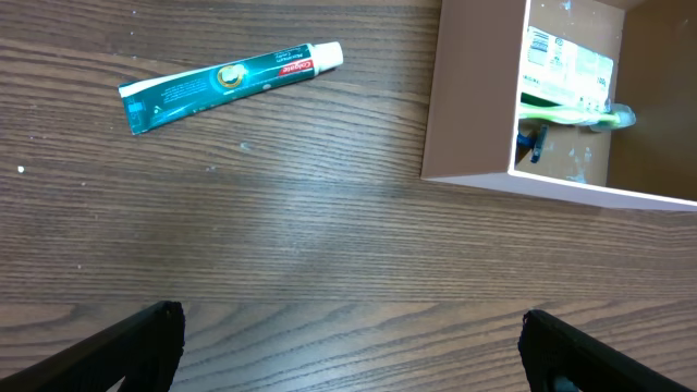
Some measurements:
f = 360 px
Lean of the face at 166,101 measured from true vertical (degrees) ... 81
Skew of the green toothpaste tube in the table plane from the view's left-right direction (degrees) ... 18
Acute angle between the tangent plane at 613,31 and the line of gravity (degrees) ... 89
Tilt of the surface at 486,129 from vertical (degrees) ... 0
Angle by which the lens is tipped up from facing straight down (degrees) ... 14
